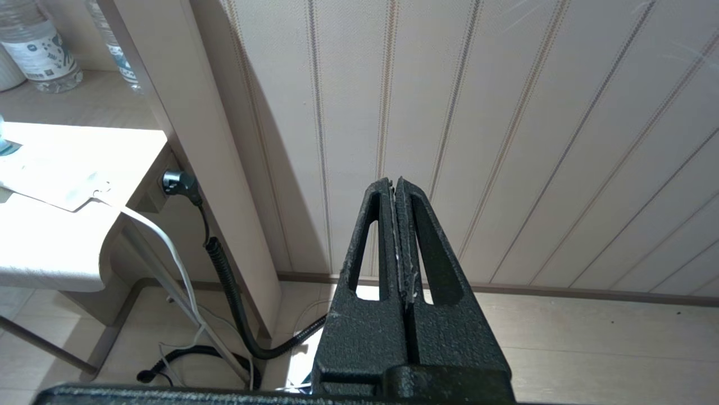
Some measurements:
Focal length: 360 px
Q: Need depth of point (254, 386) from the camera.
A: About 0.970 m.
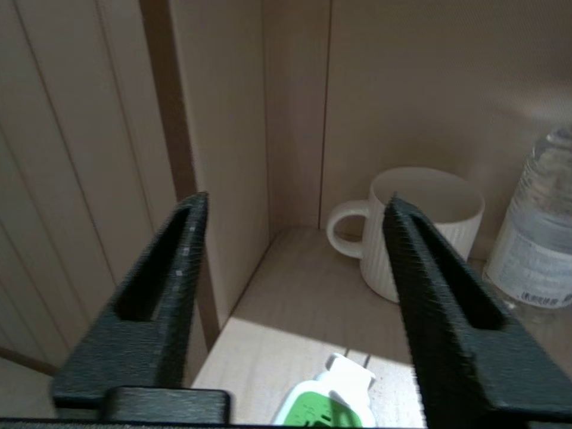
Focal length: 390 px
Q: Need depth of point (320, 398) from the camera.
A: About 0.196 m.
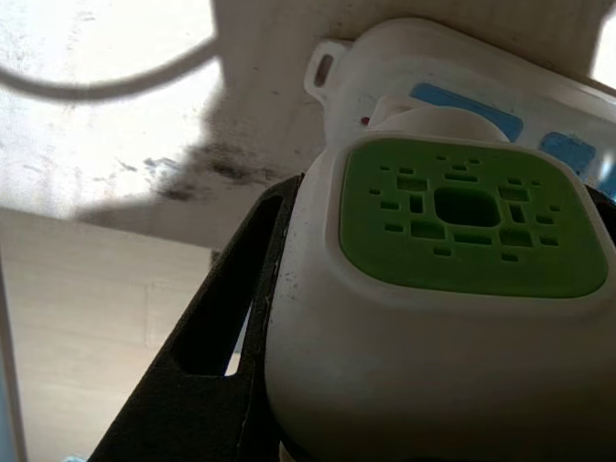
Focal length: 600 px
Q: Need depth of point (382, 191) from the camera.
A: About 0.084 m.
